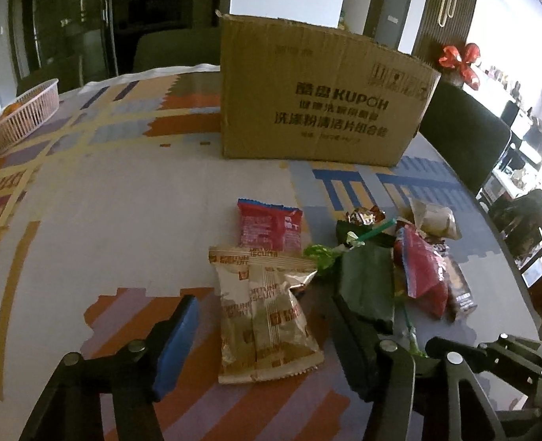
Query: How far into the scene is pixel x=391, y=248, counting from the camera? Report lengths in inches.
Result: 6.9
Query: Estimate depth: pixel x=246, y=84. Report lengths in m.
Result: 0.194
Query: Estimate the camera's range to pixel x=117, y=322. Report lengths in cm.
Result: 13.5
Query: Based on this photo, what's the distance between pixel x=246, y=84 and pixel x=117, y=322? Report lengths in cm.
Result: 22.0
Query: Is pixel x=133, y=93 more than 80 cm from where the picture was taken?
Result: nope
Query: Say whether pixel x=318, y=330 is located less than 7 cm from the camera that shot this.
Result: nope
